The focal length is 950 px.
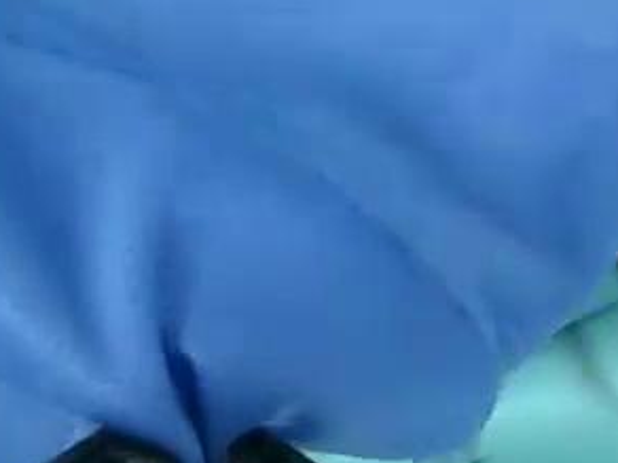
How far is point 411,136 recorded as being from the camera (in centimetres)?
18.6

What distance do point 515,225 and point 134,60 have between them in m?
0.080

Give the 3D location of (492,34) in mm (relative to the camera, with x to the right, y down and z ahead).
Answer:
(35, -37, 187)

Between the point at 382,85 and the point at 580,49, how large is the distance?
39mm

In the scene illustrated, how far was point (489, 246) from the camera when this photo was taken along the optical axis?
0.594 ft

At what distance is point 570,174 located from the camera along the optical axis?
0.629 feet

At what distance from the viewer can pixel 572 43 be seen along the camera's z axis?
18.8 centimetres

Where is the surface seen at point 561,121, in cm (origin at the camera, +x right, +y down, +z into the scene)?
(4.9, -2.1, 19.1)

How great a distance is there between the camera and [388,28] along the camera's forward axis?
185mm

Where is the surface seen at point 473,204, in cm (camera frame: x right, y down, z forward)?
(3.2, -0.5, 18.6)

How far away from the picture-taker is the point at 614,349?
8.10 inches

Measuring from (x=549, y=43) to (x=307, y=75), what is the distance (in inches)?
1.83

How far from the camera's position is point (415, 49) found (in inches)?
7.32

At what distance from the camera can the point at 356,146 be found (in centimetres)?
18.2

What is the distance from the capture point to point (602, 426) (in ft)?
0.710
